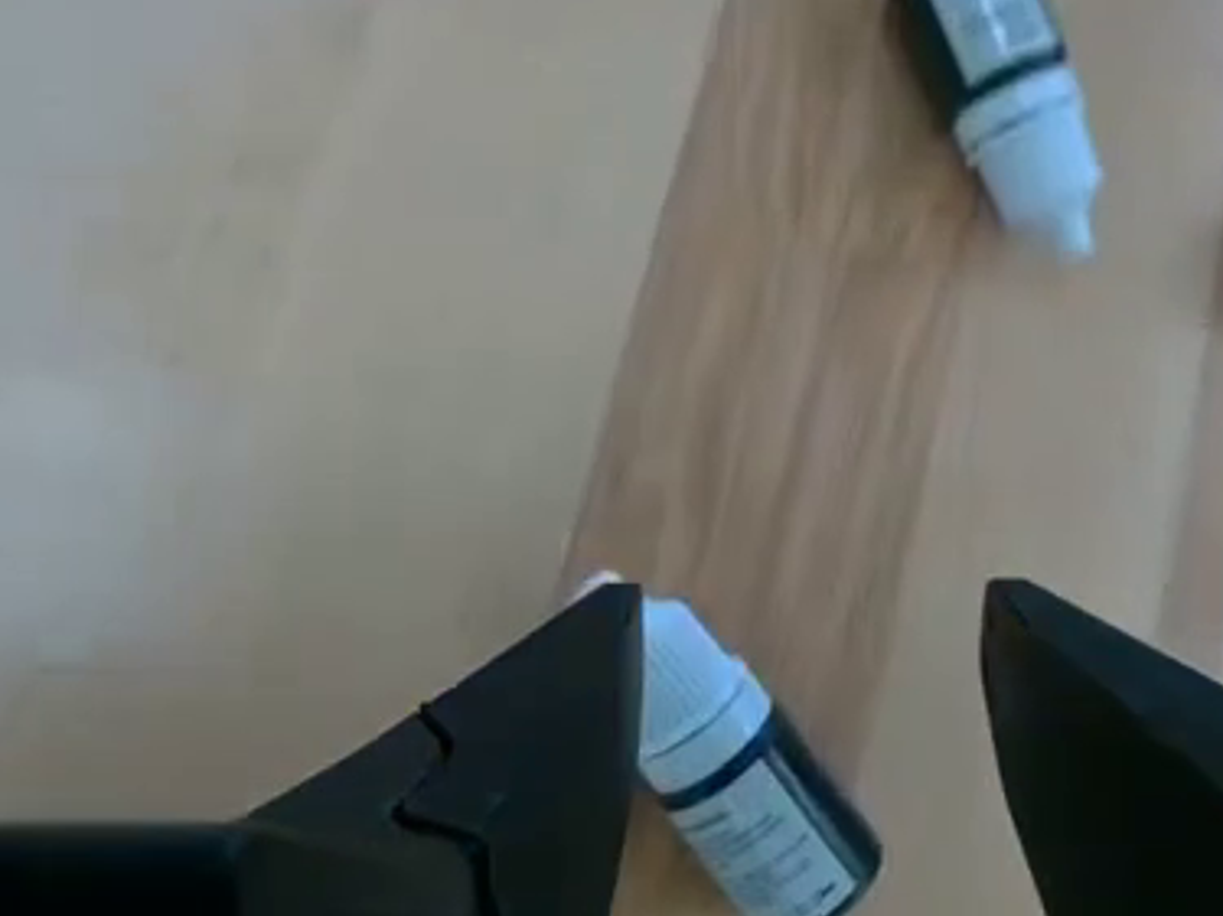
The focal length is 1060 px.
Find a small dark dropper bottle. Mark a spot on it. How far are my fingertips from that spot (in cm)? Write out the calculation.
Where the fingertips would meet: pixel (822, 635), depth ~ 11.0 cm
Small dark dropper bottle: pixel (738, 783), depth ~ 12.1 cm
Ahead = object depth - fingertip depth = 12.1 - 11.0 = 1.1 cm
Right of the fingertips ~ -0.8 cm
Down from the fingertips ~ 1.9 cm
Straight-line distance = sqrt(ahead**2 + right**2 + down**2) = sqrt(1.1**2 + (-0.8)**2 + 1.9**2) = 2.3 cm
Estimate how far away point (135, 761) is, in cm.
11.7
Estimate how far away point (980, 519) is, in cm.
15.5
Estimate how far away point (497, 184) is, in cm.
13.7
